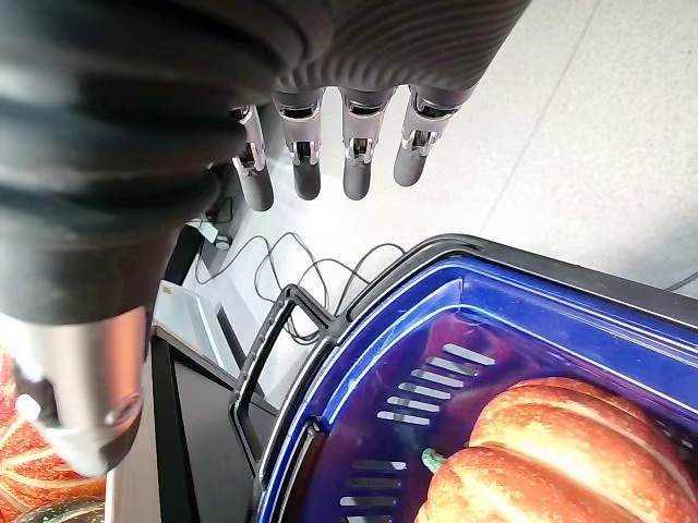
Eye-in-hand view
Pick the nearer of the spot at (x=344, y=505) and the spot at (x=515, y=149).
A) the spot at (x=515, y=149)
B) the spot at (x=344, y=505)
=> B
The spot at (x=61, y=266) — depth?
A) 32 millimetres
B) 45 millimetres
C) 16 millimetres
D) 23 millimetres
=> B
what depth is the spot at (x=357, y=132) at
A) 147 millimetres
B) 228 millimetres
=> A
